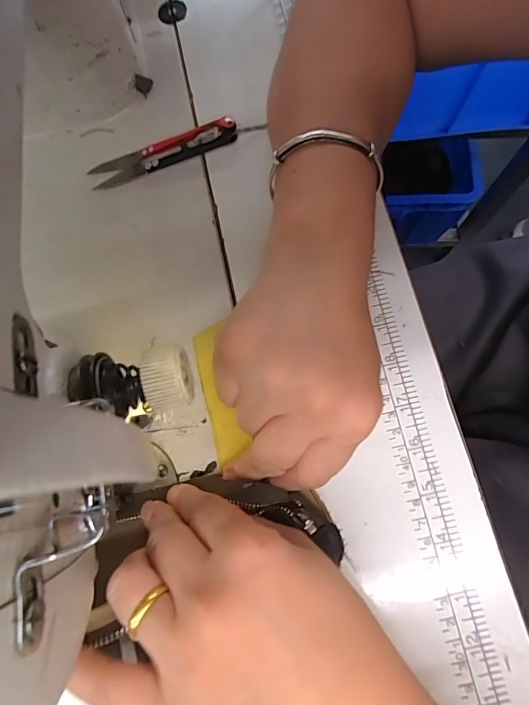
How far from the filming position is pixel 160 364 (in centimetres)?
12.1

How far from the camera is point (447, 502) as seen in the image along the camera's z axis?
23.0 centimetres

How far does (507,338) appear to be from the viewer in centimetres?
37.2

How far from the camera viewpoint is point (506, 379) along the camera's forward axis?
0.370 meters

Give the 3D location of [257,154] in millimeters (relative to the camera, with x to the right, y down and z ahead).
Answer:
(-5, -139, 288)

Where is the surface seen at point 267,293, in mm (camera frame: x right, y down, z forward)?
(2, -28, 191)

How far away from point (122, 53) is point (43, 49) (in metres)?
0.049

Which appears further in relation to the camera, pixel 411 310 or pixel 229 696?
pixel 411 310

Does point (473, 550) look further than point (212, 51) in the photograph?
No

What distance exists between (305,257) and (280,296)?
2.6cm

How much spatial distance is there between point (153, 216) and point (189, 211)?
2.5cm

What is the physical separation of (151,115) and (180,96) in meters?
0.026

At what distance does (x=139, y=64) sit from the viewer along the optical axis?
0.953ft

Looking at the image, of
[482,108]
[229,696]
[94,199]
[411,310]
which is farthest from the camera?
[482,108]

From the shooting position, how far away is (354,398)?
166mm

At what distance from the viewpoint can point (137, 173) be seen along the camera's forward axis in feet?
0.944

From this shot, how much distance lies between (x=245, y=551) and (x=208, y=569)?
0.017 metres

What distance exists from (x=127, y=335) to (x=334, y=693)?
0.687 feet

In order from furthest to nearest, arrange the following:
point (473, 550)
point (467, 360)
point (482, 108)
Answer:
point (482, 108)
point (467, 360)
point (473, 550)

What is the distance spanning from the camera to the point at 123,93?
28.7cm

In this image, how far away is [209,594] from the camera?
0.487 feet

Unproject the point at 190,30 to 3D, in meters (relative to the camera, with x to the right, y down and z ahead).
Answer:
(-0.056, -0.247, 0.314)
